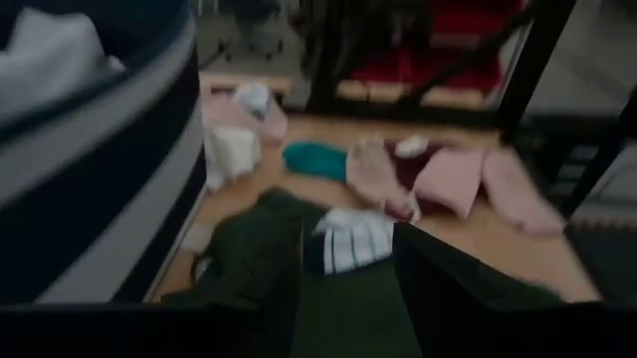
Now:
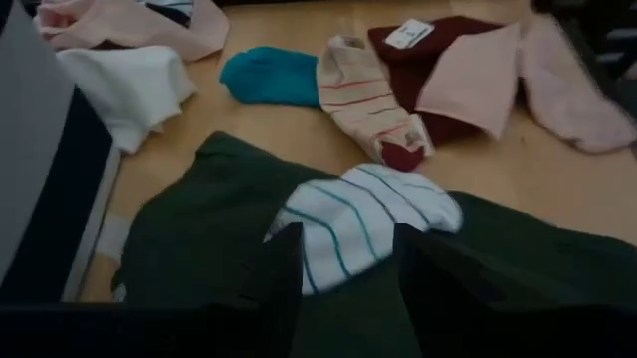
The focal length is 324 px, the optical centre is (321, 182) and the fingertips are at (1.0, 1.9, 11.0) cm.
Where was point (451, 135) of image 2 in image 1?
[433, 210]
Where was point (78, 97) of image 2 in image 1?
[204, 148]
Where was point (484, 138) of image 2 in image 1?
[456, 215]
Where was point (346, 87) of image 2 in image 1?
[366, 170]
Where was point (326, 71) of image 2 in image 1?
[354, 159]
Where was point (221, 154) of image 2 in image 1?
[278, 196]
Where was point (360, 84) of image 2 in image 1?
[375, 170]
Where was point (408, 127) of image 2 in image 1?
[405, 199]
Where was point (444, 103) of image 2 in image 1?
[430, 189]
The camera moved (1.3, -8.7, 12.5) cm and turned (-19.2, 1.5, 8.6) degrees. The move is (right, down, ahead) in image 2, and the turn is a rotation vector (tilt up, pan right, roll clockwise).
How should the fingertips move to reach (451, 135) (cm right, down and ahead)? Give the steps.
Match in image 1: (433, 210)
Lens distortion: small
Without the rotation = (433, 210) rotated by (19.2, -1.5, -8.6) degrees = (422, 83)
Parallax in y = 83 − 135 = -52 px
Pixels from centre = 83 − 182 = -99 px
Depth = (focal length × move down − pixels from centre × move ahead) / parallax = (324 × (-8.7) − (-99) × 12.5) / (-52) = (-2818.8 − (-1237.5)) / (-52) = -1581.3 / (-52) = 30.4 cm
Right of the camera = (x − centre x) × depth / focal length = (451 − 321) × 30.4 / 324 = 12.2 cm
Down from the camera = (y − centre y) × depth / focal length = (135 − 182) × 30.4 / 324 = -4.4 cm
Offset = (right, down, depth) − fingertips = (12.2, -4.4, 30.4) − (1.0, 1.9, 11.0) = (11.2, -6.3, 19.4) cm
Is that point where the fingertips would close? no
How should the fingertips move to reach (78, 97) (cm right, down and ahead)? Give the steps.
Match in image 1: (204, 148)
Lens distortion: small
Without the rotation = (204, 148) rotated by (19.2, -1.5, -8.6) degrees = (171, 51)
Parallax in x = 171 − 78 = 93 px
Pixels from centre = 171 − 321 = -150 px
Depth = (focal length × move right − pixels from centre × move ahead) / parallax = (324 × 1.3 − (-150) × 12.5) / 93 = (421.2 − (-1875)) / 93 = 2296.2 / 93 = 24.7 cm
Right of the camera ≈ -18.8 cm
Down from the camera ≈ -6.6 cm
Offset = (right, down, depth) − fingertips = (-18.8, -6.6, 24.7) − (1.0, 1.9, 11.0) = (-19.8, -8.5, 13.7) cm
Is that point where the fingertips would close? no
